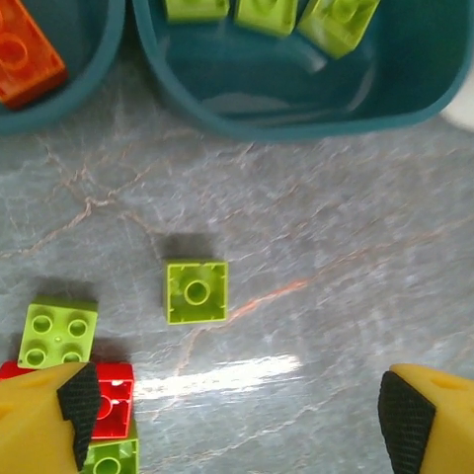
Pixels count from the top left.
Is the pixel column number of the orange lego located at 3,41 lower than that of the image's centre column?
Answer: Yes.
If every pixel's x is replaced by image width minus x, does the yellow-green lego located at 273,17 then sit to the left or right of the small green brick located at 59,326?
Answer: Left.
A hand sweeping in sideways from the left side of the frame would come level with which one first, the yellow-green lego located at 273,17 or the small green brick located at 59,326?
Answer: The small green brick.
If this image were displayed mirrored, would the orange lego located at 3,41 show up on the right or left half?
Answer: Right.
